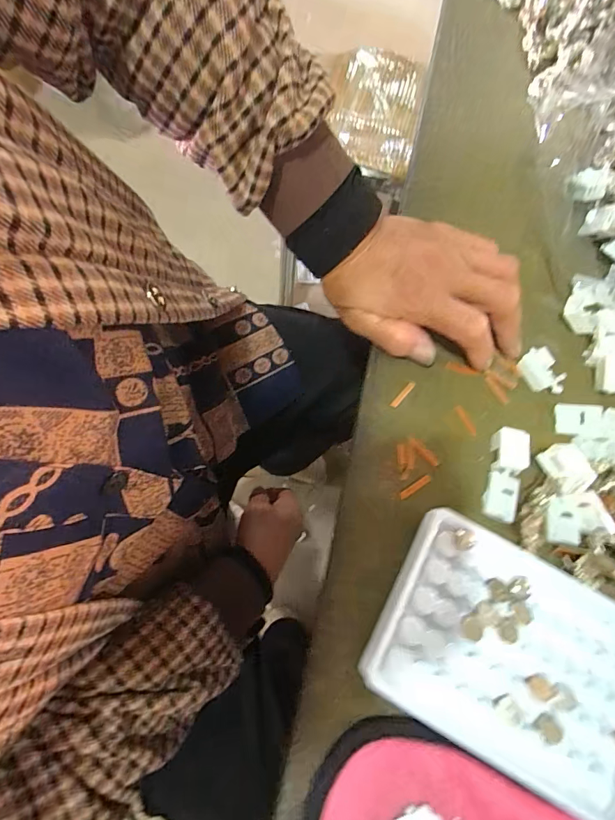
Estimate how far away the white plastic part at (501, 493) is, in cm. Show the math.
Endpoints: (503, 471), (503, 523)
Real span ≈ 3.2 cm
Span in pixels = 523 - 471 = 52 px
Focal length ≈ 400 px
Depth = focal length × real span / span in pixels = 400 × 3.2 / 52 = 24.6 cm
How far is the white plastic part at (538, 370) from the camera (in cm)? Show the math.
Endpoints: (529, 349), (560, 393)
Real span ≈ 3.7 cm
Span in pixels = √((560 - 529)² + (393 - 349)²) = 54 px
Depth = focal length × real span / span in pixels = 400 × 3.7 / 54 = 27.4 cm
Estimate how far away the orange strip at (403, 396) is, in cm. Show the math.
Endpoints: (414, 382), (391, 407)
Real span ≈ 2.3 cm
Span in pixels = √((414 - 391)² + (407 - 382)²) = 34 px
Depth = focal length × real span / span in pixels = 400 × 2.3 / 34 = 27.1 cm
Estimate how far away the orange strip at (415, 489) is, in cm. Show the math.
Endpoints: (400, 498), (430, 475)
Real span ≈ 2.3 cm
Span in pixels = √((430 - 400)² + (498 - 475)²) = 38 px
Depth = focal length × real span / span in pixels = 400 × 2.3 / 38 = 24.2 cm
